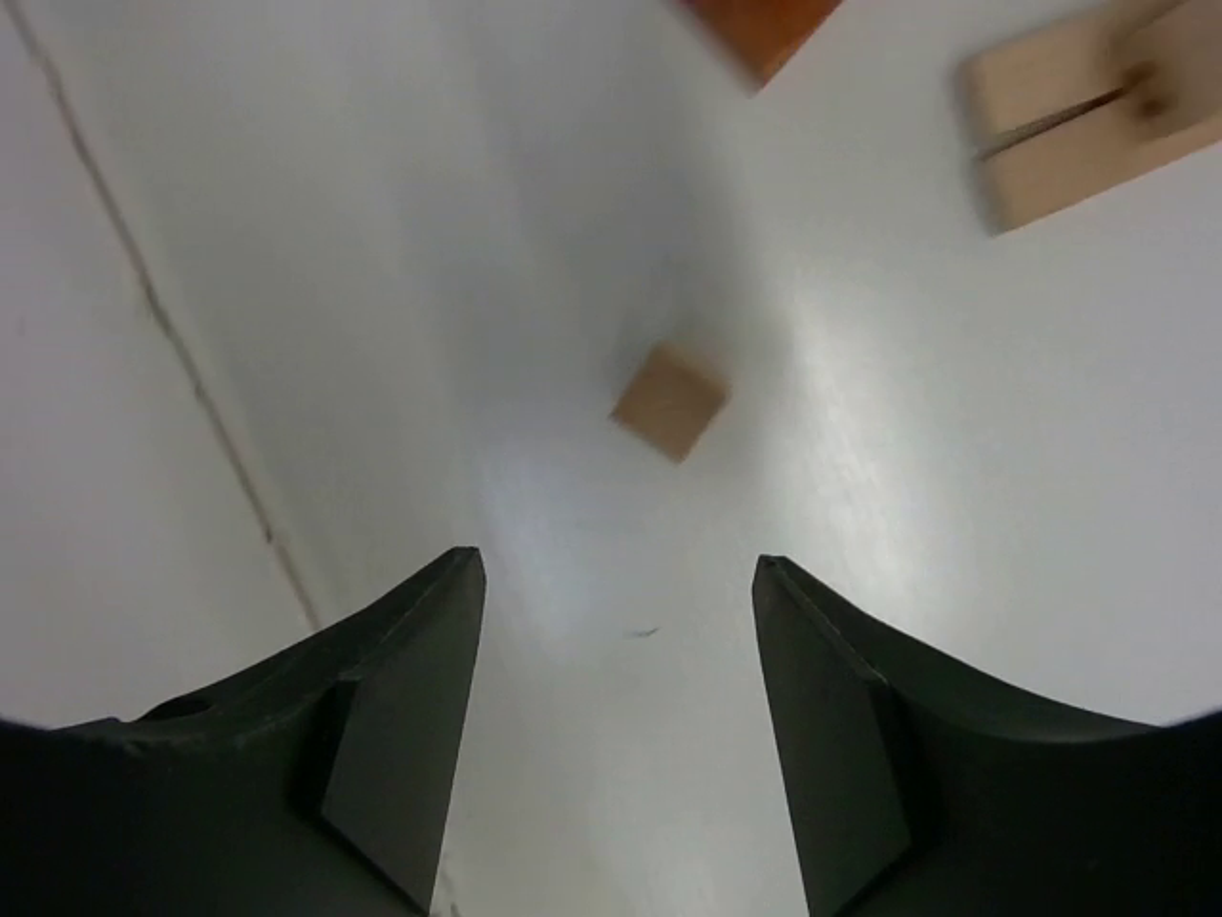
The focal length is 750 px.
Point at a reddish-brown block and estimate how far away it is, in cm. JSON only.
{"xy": [669, 405], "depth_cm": 24.8}
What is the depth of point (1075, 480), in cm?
26.5
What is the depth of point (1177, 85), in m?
0.224
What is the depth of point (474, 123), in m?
0.265
